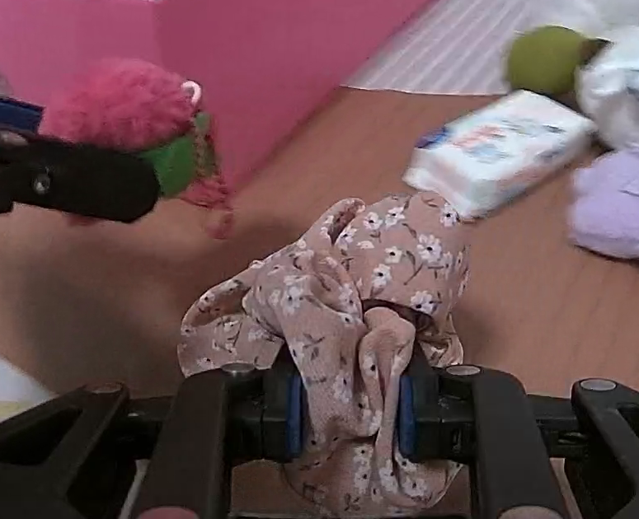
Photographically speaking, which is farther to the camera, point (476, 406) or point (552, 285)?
point (552, 285)

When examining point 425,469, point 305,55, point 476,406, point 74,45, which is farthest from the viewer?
point 305,55

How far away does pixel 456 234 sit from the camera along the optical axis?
0.146m

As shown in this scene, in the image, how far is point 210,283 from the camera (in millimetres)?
258

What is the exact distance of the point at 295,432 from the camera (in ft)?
0.322

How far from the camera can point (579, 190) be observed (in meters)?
0.254

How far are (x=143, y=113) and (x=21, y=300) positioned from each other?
5.92 inches

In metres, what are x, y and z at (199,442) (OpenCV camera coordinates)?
(-0.016, 0.024, 0.078)

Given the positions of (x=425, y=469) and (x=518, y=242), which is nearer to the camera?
(x=425, y=469)

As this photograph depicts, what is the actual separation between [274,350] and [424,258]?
0.041 metres

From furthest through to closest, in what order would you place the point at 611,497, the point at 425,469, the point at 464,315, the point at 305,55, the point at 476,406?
the point at 305,55 > the point at 464,315 > the point at 425,469 > the point at 476,406 > the point at 611,497

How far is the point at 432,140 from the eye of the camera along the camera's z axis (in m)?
0.273

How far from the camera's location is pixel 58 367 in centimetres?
23.6

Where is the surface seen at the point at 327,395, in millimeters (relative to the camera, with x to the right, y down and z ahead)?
(1, 25, 111)

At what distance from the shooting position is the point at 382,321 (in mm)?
123

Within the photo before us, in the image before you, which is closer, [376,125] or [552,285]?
[552,285]

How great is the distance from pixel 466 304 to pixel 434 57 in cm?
19.5

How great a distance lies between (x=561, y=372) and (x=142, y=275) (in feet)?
0.585

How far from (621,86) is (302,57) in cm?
16.0

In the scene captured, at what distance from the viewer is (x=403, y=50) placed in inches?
14.82

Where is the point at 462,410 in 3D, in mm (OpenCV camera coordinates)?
(23, 25, 97)

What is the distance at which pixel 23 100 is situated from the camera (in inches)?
12.78

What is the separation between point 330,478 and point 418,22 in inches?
14.29
